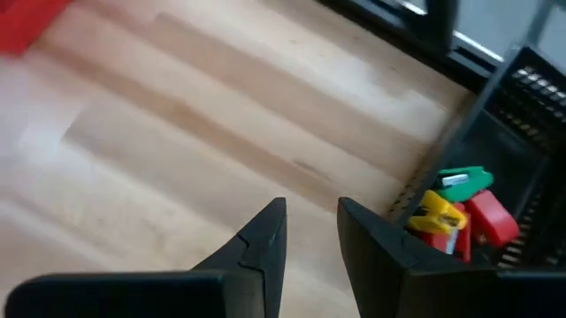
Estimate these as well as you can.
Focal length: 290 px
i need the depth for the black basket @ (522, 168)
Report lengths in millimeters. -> I'd say 226 mm.
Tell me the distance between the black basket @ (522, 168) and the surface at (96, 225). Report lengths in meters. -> Best guess: 0.314 m.
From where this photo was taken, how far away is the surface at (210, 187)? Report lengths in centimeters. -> The surface at (210, 187) sits about 19.4 cm away.
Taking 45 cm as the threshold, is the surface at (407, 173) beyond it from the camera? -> No
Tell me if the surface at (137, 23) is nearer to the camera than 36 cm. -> Yes
